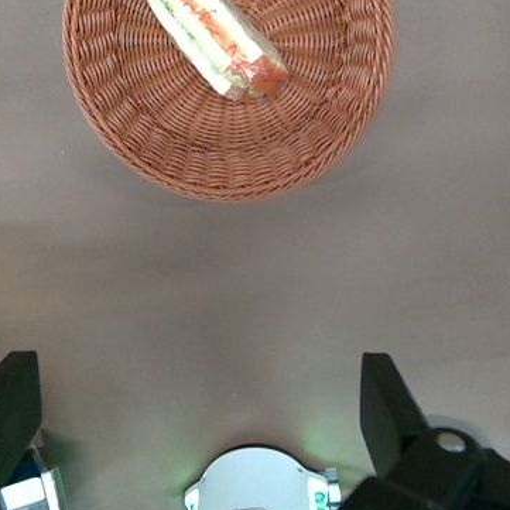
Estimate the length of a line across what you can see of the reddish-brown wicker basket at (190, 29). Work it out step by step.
True size ≈ 28.8 cm
Opposite edges: (64, 29), (393, 29)
Apparent size = 393 - 64 = 329 px
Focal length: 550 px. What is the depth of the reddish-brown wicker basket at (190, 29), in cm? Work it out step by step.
Depth = focal length · true size / apparent size = 550 · 28.8 / 329 = 48.1 cm
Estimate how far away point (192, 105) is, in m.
0.543
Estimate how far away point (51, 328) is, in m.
0.649
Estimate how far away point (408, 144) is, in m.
0.564
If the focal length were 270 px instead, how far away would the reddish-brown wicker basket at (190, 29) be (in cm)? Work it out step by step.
Depth = focal length · true size / apparent size = 270 · 28.8 / 329 = 23.6 cm
